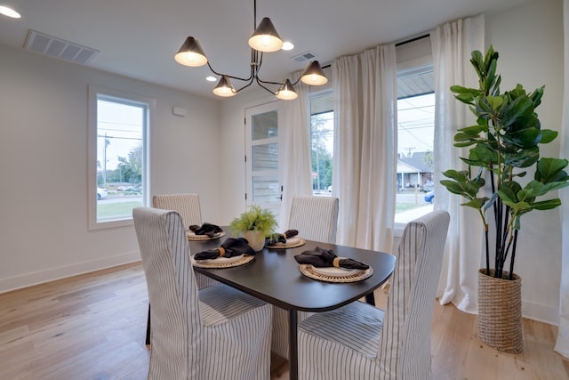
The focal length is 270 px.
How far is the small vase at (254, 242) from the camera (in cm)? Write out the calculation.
Edge pixels: (243, 236), (265, 236)
Physical span ≈ 14.1 cm
Span in pixels = 265 - 243 = 22 px
Depth = focal length × physical span / span in pixels = 270 × 14.1 / 22 = 173.0 cm
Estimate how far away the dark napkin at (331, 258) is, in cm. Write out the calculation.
Edge pixels: (296, 255), (368, 268)
Physical span ≈ 37.9 cm
Span in pixels = √((368 - 296)² + (268 - 255)²) = 73 px
Depth = focal length × physical span / span in pixels = 270 × 37.9 / 73 = 140.2 cm
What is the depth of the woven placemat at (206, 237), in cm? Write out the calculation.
Edge pixels: (186, 234), (224, 235)
Physical span ≈ 29.9 cm
Span in pixels = √((224 - 186)² + (235 - 234)²) = 38 px
Depth = focal length × physical span / span in pixels = 270 × 29.9 / 38 = 212.4 cm
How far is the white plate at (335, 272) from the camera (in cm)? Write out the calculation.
Edge pixels: (310, 267), (359, 270)
Physical span ≈ 23.3 cm
Span in pixels = √((359 - 310)² + (270 - 267)²) = 49 px
Depth = focal length × physical span / span in pixels = 270 × 23.3 / 49 = 128.4 cm
